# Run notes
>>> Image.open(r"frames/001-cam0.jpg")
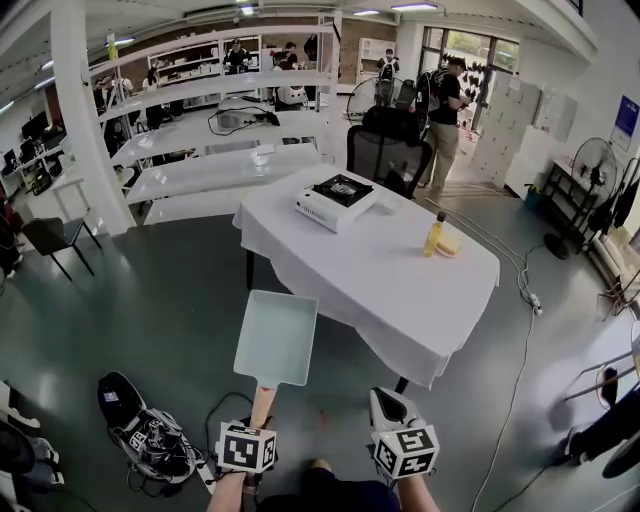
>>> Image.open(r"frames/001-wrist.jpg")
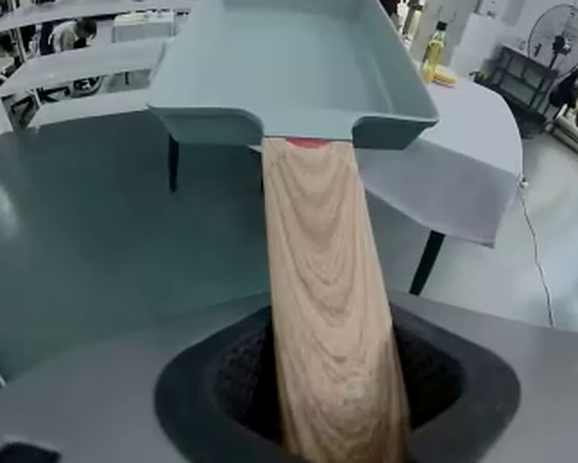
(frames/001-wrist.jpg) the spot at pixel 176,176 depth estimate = 4.1 feet.
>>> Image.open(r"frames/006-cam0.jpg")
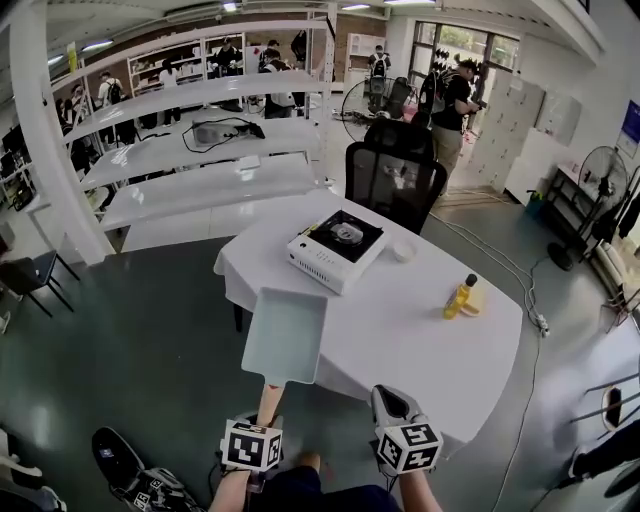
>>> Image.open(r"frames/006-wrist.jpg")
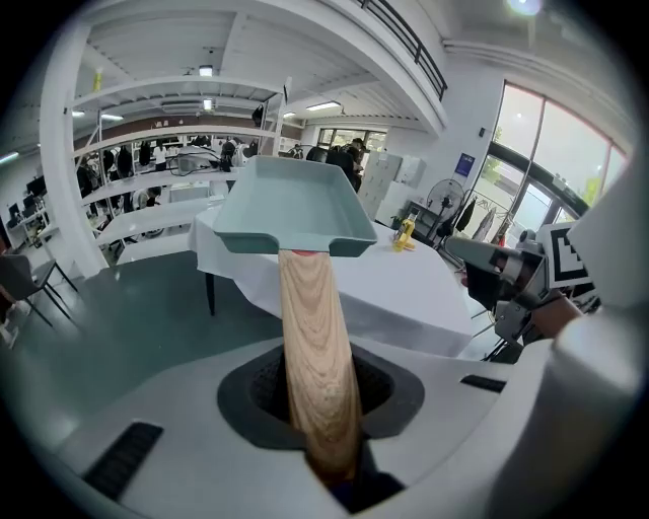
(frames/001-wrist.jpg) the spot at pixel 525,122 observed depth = 7.4 feet.
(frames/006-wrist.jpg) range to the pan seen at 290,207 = 0.6 feet.
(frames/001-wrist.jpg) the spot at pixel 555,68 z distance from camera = 5.8 feet.
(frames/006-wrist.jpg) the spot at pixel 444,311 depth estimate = 1.3 feet.
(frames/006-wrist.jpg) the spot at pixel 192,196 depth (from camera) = 5.8 feet.
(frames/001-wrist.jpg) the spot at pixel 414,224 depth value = 4.4 feet.
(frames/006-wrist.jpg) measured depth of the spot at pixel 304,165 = 0.7 feet.
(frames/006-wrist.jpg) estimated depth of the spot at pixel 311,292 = 0.3 feet.
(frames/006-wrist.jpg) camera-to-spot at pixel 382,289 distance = 1.4 feet.
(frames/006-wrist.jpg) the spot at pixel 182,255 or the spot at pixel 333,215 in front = The spot at pixel 333,215.
